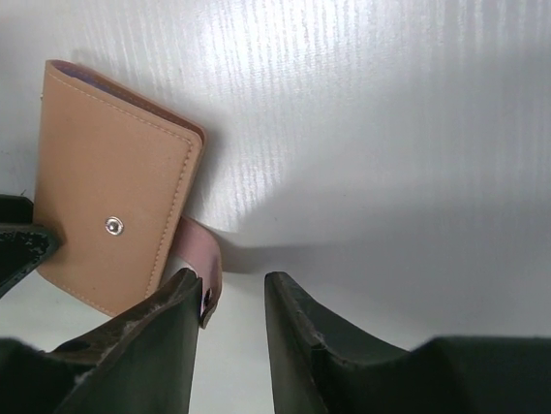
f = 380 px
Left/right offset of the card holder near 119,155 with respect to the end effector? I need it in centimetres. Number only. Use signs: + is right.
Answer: -4.4
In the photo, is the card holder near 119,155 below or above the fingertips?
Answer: above
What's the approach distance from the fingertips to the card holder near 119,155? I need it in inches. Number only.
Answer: 1.4
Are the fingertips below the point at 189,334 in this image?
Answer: no
